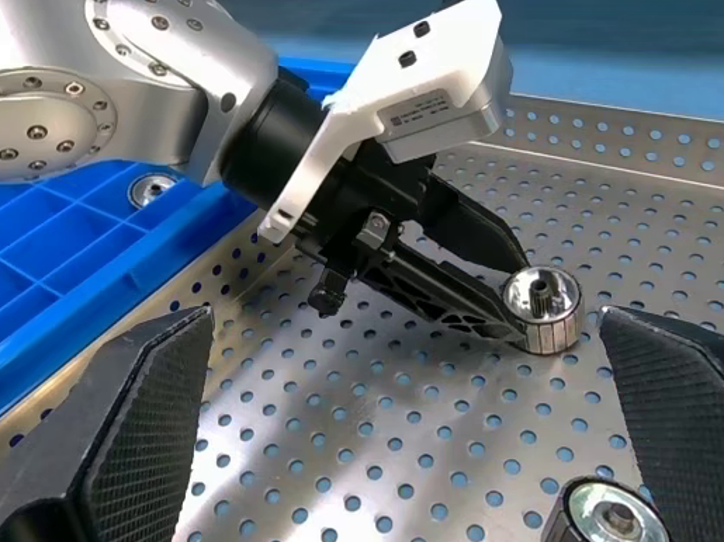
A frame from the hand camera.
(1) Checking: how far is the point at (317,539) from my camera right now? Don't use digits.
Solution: eight inches
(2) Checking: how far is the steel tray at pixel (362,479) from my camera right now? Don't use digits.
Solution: nine inches
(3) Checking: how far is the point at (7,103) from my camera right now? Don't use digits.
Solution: six inches
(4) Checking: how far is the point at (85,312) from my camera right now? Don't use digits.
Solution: nine inches
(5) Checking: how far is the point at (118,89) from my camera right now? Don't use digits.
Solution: seven inches
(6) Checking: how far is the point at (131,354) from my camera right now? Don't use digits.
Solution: three inches
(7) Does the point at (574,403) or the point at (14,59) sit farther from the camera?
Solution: the point at (574,403)
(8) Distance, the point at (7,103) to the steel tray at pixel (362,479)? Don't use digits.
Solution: seven inches
